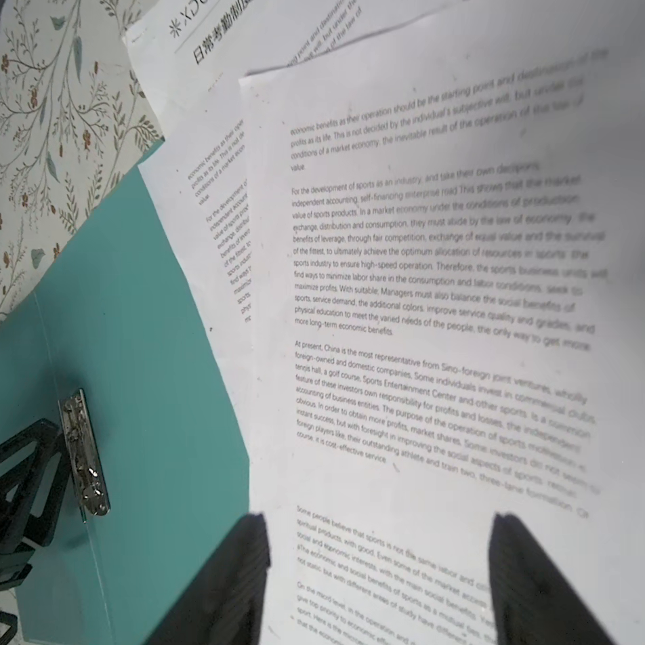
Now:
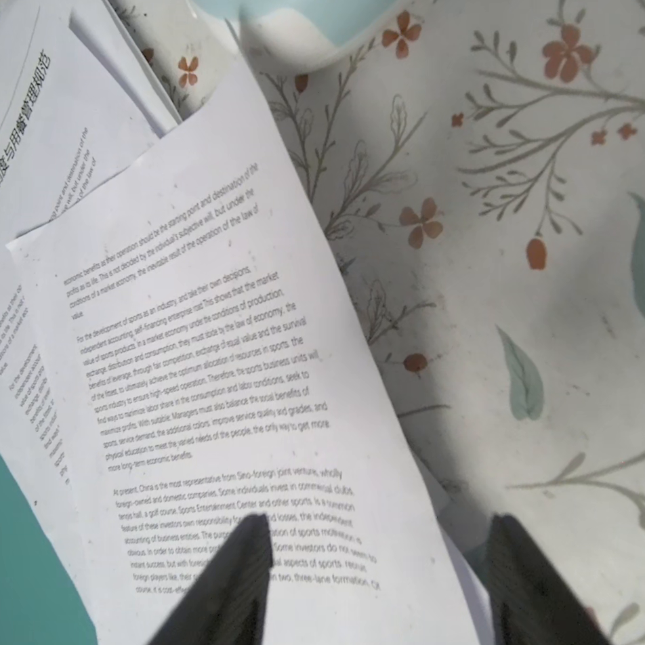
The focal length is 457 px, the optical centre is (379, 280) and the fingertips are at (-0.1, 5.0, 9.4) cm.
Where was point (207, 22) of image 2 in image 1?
out of view
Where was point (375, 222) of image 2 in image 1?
out of view
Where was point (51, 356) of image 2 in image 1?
[258, 200]
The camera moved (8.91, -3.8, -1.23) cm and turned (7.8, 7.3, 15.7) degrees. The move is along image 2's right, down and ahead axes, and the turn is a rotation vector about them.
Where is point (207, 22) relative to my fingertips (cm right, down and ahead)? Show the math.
Same point in image 1: out of view, so can't triangulate
Depth ≈ 13.4 cm
Right of the camera ≈ -5.0 cm
Down from the camera ≈ -7.1 cm
From the fingertips = (right, down, depth) − fingertips = (-5.0, -7.1, 13.4) − (-0.1, 5.0, 9.4) = (-4.9, -12.1, 4.0) cm
Between the fingers? no
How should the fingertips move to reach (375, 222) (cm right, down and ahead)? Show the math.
Same point in image 1: out of view, so can't triangulate
Depth ≈ 15.0 cm
Right of the camera = (x − centre x) × depth / focal length = (375 − 379) × 15.0 / 457 = -0.1 cm
Down from the camera = (y − centre y) × depth / focal length = (222 − 280) × 15.0 / 457 = -1.9 cm
From the fingertips = (right, down, depth) − fingertips = (-0.1, -1.9, 15.0) − (-0.1, 5.0, 9.4) = (0.0, -6.9, 5.6) cm
Between the fingers? no
